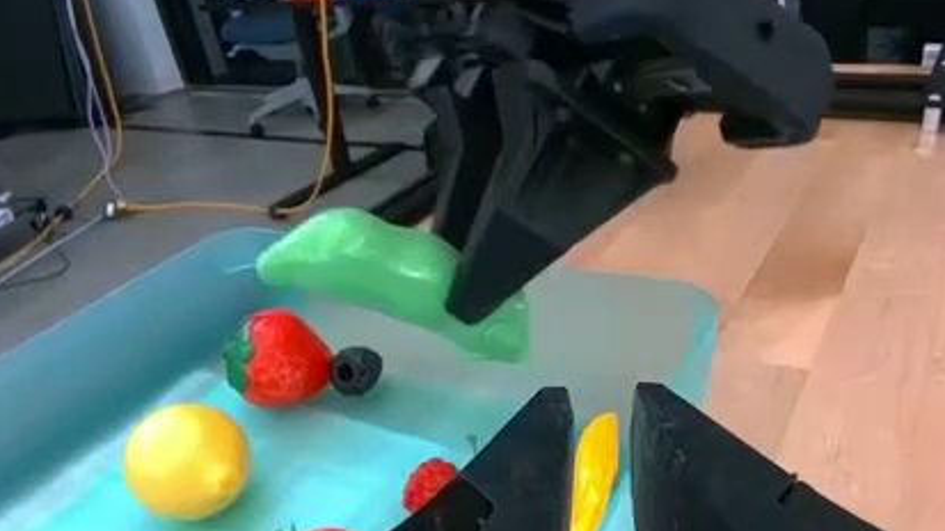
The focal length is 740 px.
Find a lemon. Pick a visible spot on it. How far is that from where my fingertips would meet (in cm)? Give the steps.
Where the fingertips would meet: pixel (604, 425), depth ≈ 11.0 cm
Lemon: pixel (186, 461), depth ≈ 26.7 cm
Forward = object depth - fingertip depth = 26.7 - 11.0 = 15.7 cm
Right of the fingertips ≈ -13.7 cm
Down from the fingertips ≈ 4.1 cm
Distance = √(forward² + right² + down²) = √(15.7² + (-13.7)² + 4.1²) = 21.2 cm
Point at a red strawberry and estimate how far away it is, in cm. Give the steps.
Position in the image: (278, 355)
Edge pixels: (243, 396), (311, 328)
Apparent size = √((311 - 243)² + (396 - 328)²) = 96 px
Real size ≈ 4.2 cm
Depth = focal length · real size / apparent size = 740 · 4.2 / 96 = 32.4 cm
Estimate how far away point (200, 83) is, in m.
4.784
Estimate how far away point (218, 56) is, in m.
4.627
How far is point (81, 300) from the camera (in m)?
2.485
